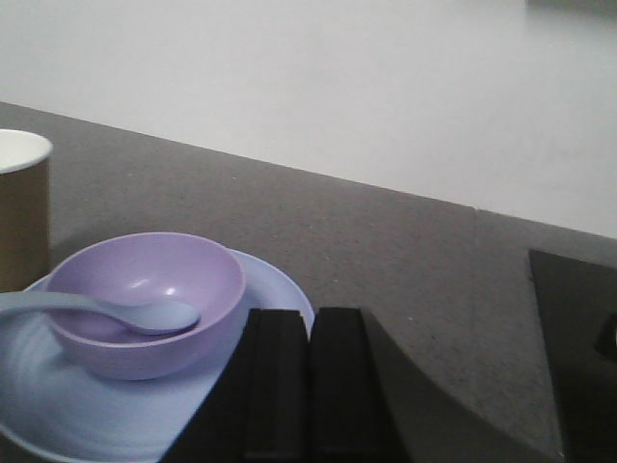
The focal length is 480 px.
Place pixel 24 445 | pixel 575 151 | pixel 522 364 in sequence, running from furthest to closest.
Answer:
pixel 575 151 → pixel 522 364 → pixel 24 445

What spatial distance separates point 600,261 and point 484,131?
206mm

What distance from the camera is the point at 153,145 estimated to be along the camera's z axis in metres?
0.753

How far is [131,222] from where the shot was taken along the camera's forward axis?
0.528m

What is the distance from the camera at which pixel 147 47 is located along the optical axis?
733 mm

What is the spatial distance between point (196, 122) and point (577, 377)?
60.6 centimetres

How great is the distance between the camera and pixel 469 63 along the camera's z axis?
1.964 ft

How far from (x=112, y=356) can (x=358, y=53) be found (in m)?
0.498

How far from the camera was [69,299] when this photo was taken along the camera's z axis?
11.91 inches

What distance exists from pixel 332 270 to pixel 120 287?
0.657 feet

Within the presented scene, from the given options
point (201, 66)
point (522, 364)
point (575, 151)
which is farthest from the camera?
point (201, 66)

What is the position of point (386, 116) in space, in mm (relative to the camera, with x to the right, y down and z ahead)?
(105, -137, 656)

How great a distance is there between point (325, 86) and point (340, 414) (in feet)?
2.047

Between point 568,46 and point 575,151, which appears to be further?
point 575,151

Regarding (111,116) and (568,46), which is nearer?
(568,46)

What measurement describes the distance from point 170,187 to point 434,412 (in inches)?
22.96

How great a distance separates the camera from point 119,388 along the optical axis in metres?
0.315

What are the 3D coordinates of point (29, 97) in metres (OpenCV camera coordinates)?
(-0.488, -0.206, 0.842)

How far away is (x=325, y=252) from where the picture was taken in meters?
0.510

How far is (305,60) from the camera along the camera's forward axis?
0.661 m

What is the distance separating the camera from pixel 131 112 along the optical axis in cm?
78.7

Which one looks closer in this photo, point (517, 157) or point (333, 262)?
point (333, 262)

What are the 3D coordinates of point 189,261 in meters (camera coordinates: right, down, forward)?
(-0.097, 0.037, 0.389)
